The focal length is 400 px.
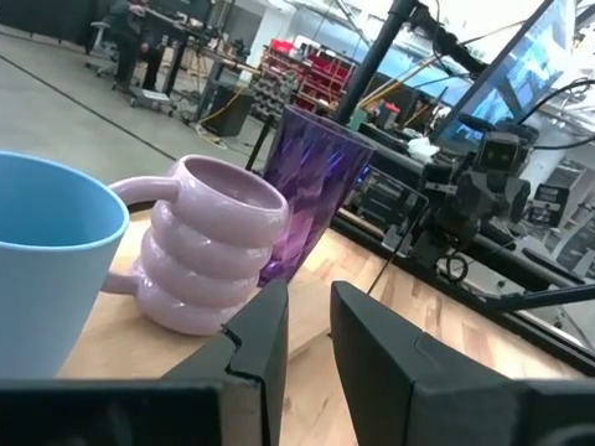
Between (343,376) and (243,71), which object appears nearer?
(343,376)

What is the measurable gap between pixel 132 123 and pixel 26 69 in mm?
1116

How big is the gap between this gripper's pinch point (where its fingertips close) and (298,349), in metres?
0.236

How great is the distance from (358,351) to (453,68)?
1.226 meters

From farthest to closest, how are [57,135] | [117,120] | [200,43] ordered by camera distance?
[200,43] > [117,120] > [57,135]

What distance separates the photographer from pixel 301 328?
1.145 ft

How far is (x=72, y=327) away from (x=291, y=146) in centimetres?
22.4

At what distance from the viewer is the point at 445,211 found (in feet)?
2.284

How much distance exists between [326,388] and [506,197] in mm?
397

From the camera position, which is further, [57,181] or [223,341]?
[57,181]

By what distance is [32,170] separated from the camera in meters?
0.184

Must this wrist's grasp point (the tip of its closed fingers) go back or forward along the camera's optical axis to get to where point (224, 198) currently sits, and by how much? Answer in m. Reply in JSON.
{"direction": "forward", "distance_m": 0.131}

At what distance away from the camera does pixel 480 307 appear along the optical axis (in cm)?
68.7

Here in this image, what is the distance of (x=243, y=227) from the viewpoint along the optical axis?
248mm

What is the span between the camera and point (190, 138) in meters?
3.617

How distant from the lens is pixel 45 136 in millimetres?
2485

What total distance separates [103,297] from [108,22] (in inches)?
179.05

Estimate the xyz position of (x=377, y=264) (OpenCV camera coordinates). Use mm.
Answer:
(126, 66, 644)

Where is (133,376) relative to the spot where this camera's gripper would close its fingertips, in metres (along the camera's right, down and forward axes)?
(-0.102, 0.072, 0.124)

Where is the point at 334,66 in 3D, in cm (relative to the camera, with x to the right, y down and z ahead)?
(34.5, -149.9, 387.1)

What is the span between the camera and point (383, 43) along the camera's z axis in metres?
0.995

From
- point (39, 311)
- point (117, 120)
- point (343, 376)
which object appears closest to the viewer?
point (343, 376)

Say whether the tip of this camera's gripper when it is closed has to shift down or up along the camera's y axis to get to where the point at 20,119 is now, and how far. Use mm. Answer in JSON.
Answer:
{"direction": "up", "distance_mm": 710}

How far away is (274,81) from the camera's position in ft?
13.026

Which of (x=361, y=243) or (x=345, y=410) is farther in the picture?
(x=361, y=243)

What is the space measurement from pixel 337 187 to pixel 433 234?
41.1cm

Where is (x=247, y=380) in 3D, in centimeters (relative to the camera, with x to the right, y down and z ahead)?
(-0.7, 2.2, 5.6)
